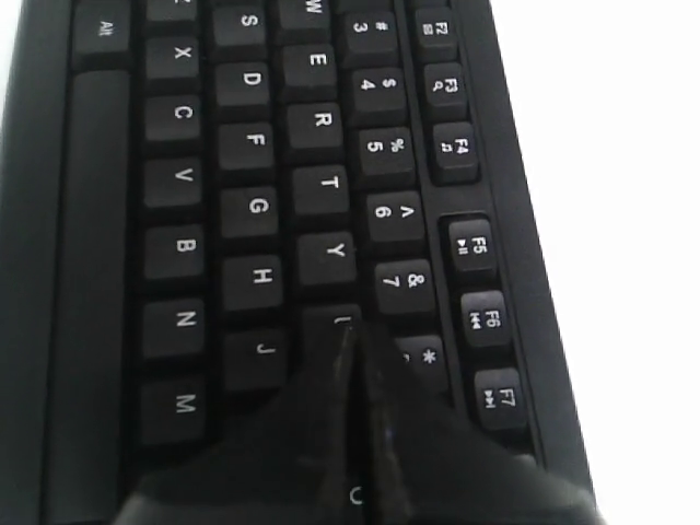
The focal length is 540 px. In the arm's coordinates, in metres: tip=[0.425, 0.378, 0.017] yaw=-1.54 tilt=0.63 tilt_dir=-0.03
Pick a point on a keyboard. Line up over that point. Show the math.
Keyboard: pixel (253, 209)
Spot straight below the gripper: (352, 391)
Error right in the image ≈ -0.027 m
Error up in the image ≈ 0.046 m
Image right, in the arm's axes = (cos(yaw), sin(yaw)) = (cos(-1.54), sin(-1.54)) = (0.031, -1.000)
Image up, in the arm's axes = (-sin(yaw), cos(yaw)) = (1.000, 0.031)
Move = error right * image right + error up * image up = -0.027 * (0.031, -1.000) + 0.046 * (1.000, 0.031) = (0.045, 0.028) m
New position = tip + move = (0.425, 0.378) + (0.045, 0.028) = (0.470, 0.406) m
Length of the move = sqrt(0.045^2 + 0.028^2) = 0.053 m
Lined up already (within 0.02 m)? 0.053 >= 0.02, so no
